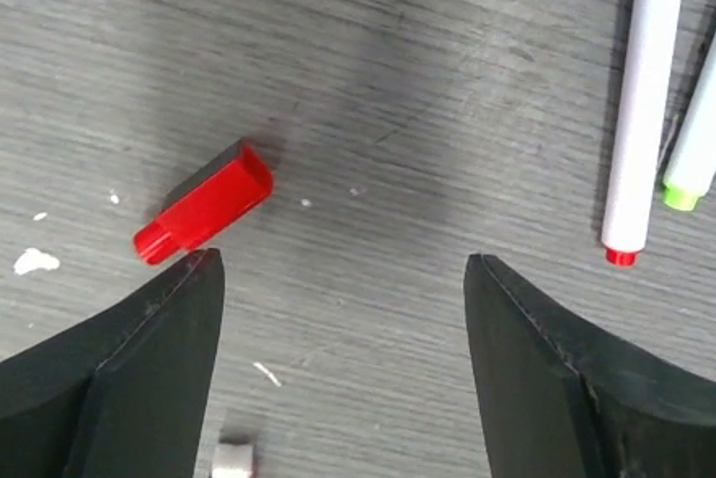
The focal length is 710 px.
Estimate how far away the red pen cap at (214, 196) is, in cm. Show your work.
Physical span: about 3.7 cm
Edge pixels: (138, 254), (262, 161)
Apparent span = sqrt((262 - 138)^2 + (254 - 161)^2) = 155 px
Distance = focal length * physical span / apparent span = 710 * 3.7 / 155 = 16.9 cm
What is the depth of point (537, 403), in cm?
9.0
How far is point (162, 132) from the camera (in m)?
0.159
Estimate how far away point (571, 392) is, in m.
0.077
